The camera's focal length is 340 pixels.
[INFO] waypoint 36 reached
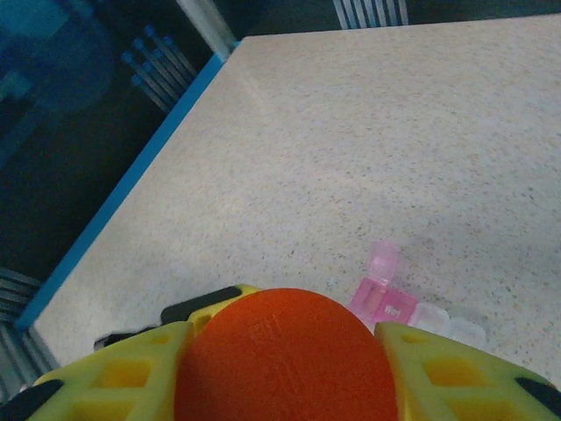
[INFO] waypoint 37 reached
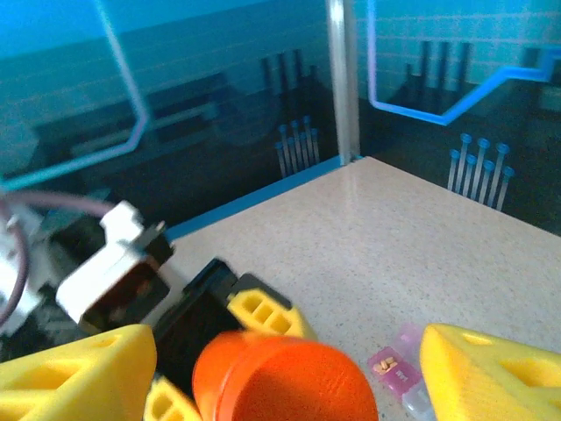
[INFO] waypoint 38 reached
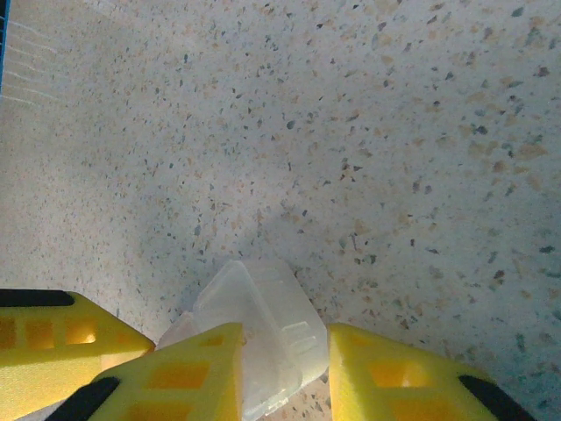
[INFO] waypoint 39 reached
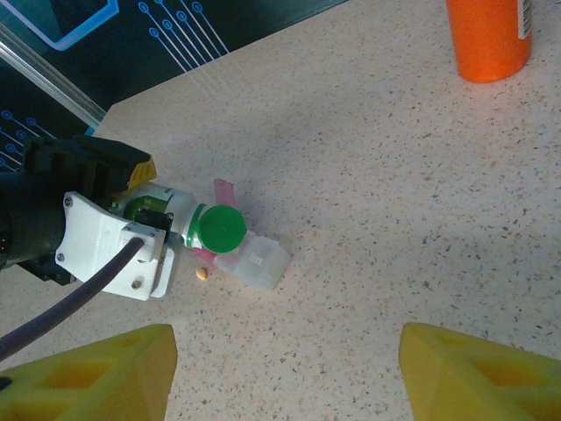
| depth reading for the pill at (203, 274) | 324 mm. |
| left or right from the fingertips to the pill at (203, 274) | Left. |
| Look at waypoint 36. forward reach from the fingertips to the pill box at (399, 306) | 176 mm. |
